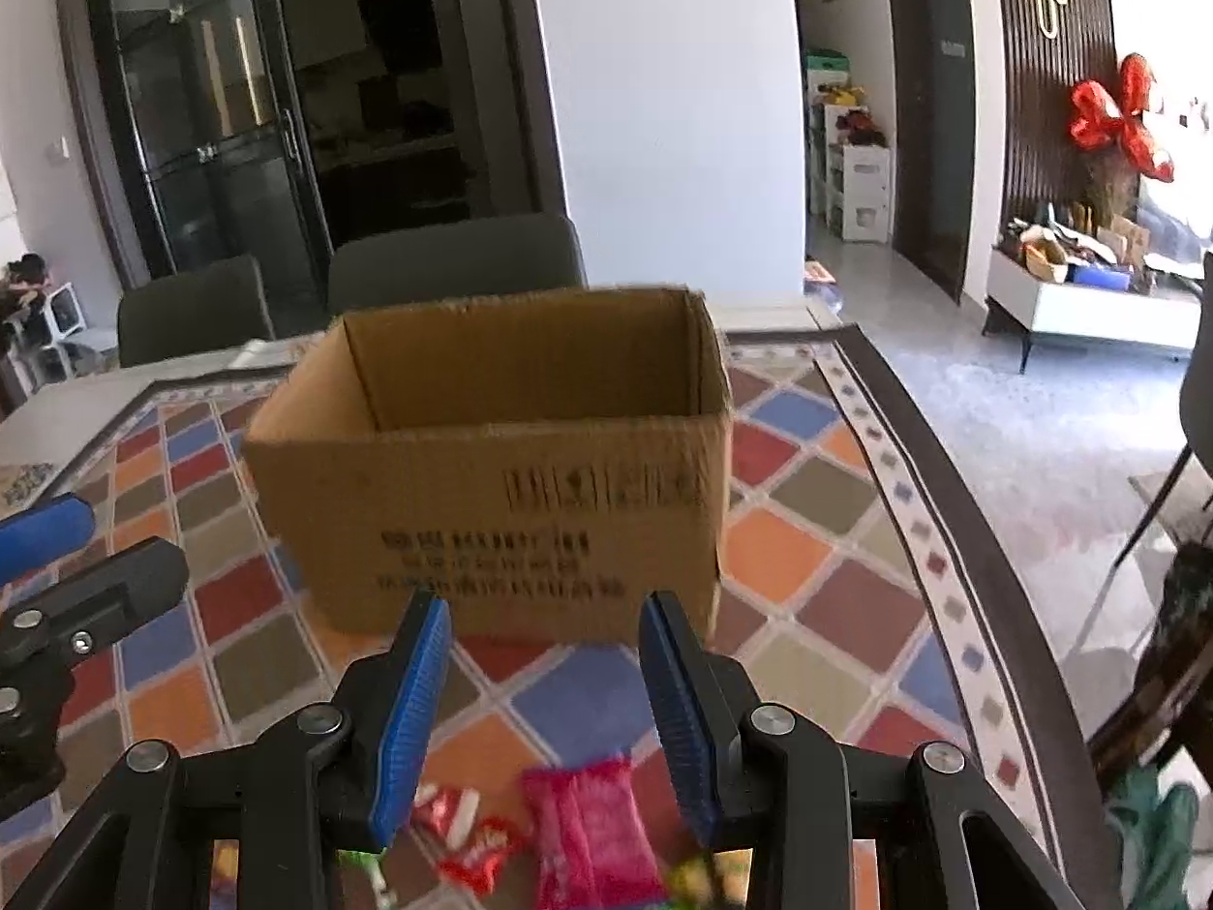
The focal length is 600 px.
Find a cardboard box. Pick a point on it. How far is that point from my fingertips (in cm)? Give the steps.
Where the fingertips would meet: at (548, 611), depth ≈ 12.9 cm
Cardboard box: at (527, 458), depth ≈ 24.2 cm
Forward = object depth − fingertip depth = 24.2 − 12.9 = 11.3 cm
Right of the fingertips ≈ -0.8 cm
Down from the fingertips ≈ -3.2 cm
Straight-line distance = √(forward² + right² + down²) = √(11.3² + (-0.8)² + (-3.2)²) = 11.8 cm
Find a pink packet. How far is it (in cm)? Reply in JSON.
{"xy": [591, 843], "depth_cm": 21.3}
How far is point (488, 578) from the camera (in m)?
0.29
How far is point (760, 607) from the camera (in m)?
0.33
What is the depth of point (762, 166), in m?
1.26
